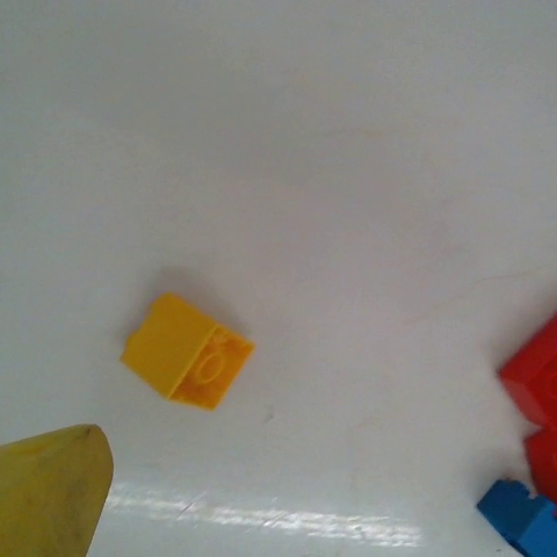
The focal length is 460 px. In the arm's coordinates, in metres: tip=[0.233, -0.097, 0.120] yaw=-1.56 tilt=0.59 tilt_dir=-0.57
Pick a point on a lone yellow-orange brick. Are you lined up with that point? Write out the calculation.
Lone yellow-orange brick: pixel (189, 352)
Spot straight below the gripper: (249, 368)
Gap right in the picture ≈ -0.026 m
Gap up in the picture ≈ 0.012 m
Picture right, in the arm's axes = (cos(yaw), sin(yaw)) = (cos(-1.56), sin(-1.56)) = (0.011, -1.000)
Picture up, in the arm's axes = (-sin(yaw), cos(yaw)) = (1.000, 0.011)
Move = gap right × picture right + gap up × picture up = -0.026 × (0.011, -1.000) + 0.012 × (1.000, 0.011) = (0.012, 0.026) m
Target = tip + move = (0.233, -0.097) + (0.012, 0.026) = (0.245, -0.071) m
Distance to move = √(0.012² + 0.026²) = 0.029 m
Lined up (within 0.02 m)? 0.029 ≥ 0.02, so no
